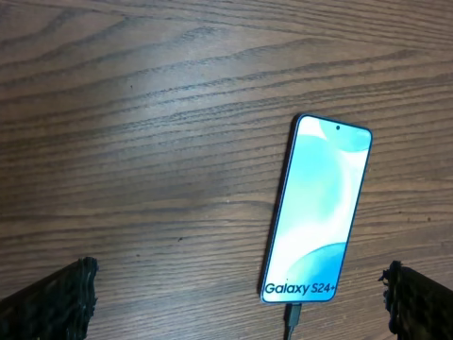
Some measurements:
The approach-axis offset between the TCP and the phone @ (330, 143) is 16.0 cm.
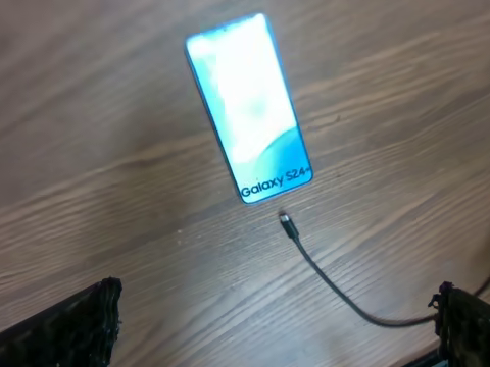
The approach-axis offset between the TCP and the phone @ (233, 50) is 23.3 cm.
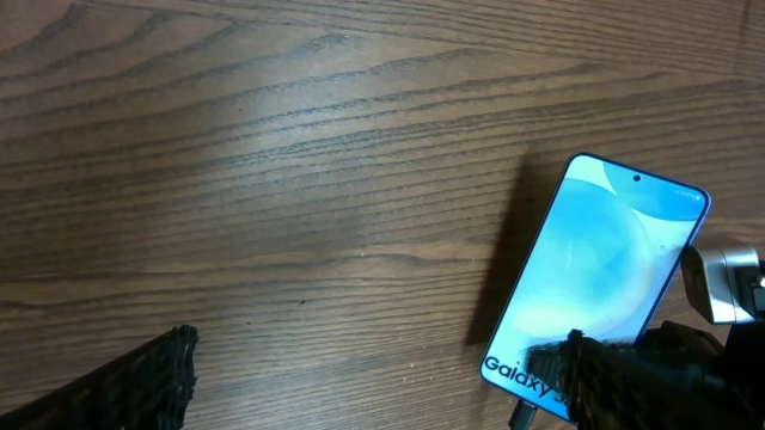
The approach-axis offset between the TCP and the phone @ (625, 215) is 13.1 cm.
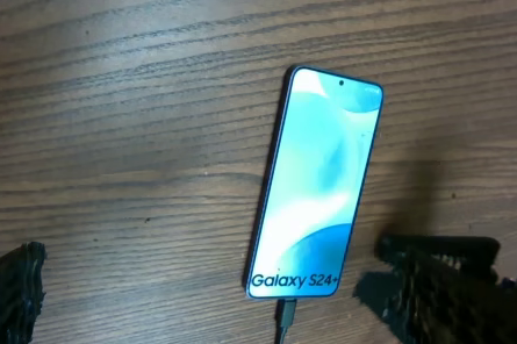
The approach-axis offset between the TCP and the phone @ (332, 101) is 16.0 cm.
